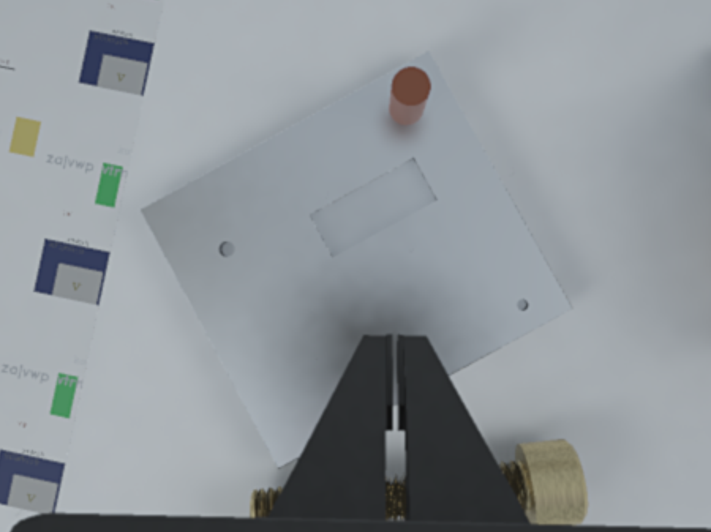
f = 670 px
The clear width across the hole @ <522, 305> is 0.4 centimeters.
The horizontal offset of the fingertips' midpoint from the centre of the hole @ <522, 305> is 5.4 centimeters.
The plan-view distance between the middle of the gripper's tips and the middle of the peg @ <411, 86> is 7.9 centimeters.
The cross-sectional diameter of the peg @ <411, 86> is 1.4 centimeters.
